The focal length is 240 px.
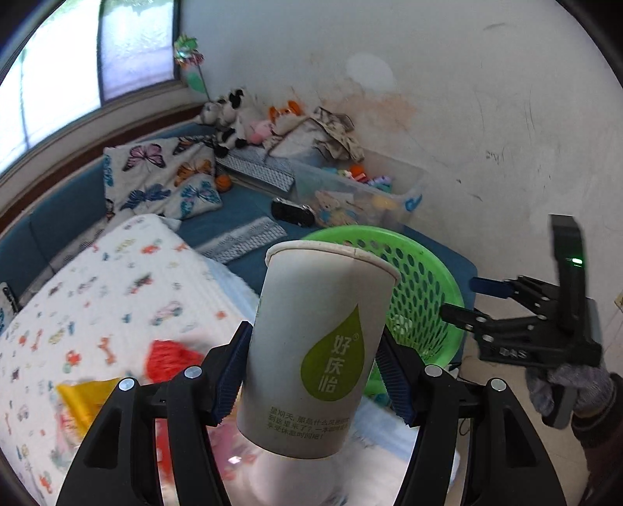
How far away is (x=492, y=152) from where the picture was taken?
0.551 meters

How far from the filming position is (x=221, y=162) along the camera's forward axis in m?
1.120

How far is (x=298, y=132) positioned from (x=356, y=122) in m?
0.246

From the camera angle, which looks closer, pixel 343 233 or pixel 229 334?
pixel 229 334

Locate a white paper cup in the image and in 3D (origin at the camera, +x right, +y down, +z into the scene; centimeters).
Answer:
(312, 350), at (0.0, 2.9, 7.7)

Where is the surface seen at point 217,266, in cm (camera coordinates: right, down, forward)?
(-14.0, 0.1, 34.3)

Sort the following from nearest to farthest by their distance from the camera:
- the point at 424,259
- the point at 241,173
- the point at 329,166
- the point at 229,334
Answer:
the point at 229,334 < the point at 424,259 < the point at 329,166 < the point at 241,173

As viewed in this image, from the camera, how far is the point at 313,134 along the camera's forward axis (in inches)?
34.35

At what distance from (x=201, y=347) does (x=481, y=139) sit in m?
0.902

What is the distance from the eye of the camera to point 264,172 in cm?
98.6

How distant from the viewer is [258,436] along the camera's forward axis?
75mm

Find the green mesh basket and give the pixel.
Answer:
(421, 280)

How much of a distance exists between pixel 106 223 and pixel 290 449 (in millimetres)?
1217

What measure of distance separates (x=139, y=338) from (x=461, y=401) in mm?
324

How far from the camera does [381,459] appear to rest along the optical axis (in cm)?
16.0

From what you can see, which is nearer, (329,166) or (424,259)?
(424,259)

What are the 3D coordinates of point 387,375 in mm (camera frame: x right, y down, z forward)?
(32, 46, 89)

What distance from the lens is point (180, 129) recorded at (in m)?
0.991

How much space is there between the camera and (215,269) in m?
0.332
